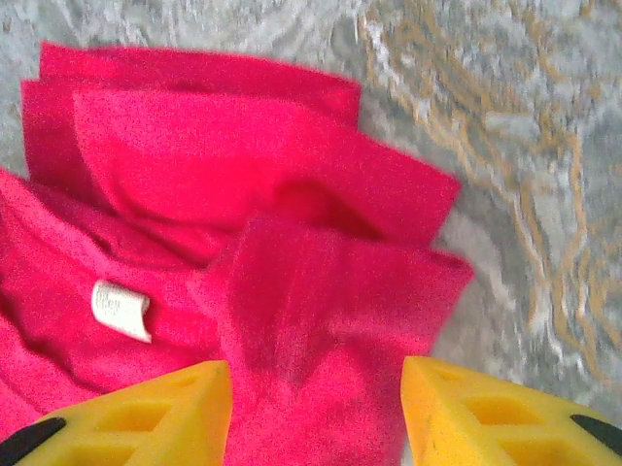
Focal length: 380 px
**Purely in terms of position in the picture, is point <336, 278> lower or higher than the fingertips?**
higher

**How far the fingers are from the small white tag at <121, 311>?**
8.6 centimetres

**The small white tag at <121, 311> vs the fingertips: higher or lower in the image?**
higher

